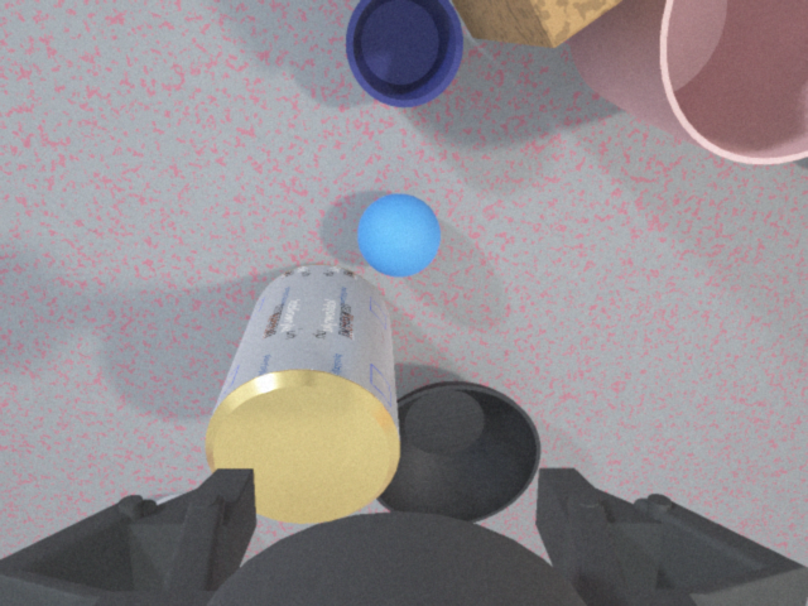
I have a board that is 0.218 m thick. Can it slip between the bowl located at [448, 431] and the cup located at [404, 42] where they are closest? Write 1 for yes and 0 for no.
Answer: 0
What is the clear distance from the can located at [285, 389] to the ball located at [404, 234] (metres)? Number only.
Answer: 0.013
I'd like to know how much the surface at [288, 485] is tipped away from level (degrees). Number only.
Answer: 0
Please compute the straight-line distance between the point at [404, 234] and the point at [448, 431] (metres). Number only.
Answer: 0.146
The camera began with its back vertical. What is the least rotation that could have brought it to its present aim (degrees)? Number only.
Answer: 64
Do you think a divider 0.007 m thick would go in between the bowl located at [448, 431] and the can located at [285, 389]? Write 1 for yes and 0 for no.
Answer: 1
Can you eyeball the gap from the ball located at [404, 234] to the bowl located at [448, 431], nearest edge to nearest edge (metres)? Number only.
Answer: 0.061
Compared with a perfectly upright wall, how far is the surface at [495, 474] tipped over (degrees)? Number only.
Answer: 36
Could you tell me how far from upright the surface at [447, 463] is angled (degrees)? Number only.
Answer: 44
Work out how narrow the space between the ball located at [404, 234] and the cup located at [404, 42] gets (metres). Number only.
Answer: 0.041
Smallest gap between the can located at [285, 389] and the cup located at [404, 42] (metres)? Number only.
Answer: 0.087
